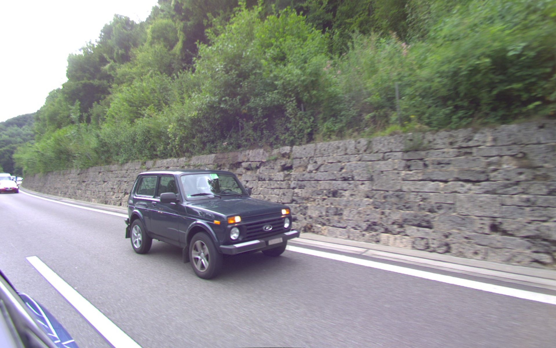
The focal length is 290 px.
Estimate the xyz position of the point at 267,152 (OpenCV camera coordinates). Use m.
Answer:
(-0.19, -0.60, 8.50)

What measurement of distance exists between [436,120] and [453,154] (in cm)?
85

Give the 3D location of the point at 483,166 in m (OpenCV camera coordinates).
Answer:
(3.58, -0.12, 4.94)

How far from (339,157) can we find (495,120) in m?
2.96

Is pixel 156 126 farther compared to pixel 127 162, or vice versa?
pixel 127 162

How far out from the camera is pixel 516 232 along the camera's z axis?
447cm

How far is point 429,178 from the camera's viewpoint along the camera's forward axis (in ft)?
17.7

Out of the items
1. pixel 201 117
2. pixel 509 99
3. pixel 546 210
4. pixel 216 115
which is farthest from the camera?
pixel 201 117

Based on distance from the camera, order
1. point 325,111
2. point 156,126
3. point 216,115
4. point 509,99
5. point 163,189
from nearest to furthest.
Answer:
point 509,99, point 163,189, point 325,111, point 216,115, point 156,126

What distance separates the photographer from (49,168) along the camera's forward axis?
96.0 feet

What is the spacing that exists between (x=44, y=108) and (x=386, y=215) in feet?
289

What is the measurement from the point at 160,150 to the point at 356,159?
9679 millimetres

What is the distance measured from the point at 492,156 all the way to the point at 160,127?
12232 mm

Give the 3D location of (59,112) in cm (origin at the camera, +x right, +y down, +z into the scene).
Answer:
(-4381, -1203, 5909)

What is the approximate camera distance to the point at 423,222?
207 inches

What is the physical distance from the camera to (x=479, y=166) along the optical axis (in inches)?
195

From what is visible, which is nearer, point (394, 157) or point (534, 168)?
point (534, 168)

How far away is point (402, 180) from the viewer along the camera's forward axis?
5719mm

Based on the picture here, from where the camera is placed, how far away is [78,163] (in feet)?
72.1

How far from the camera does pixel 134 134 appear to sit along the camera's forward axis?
1513 cm

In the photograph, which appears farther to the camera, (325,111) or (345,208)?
(325,111)

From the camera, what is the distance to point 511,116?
5125 millimetres

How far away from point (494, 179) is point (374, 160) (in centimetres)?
206
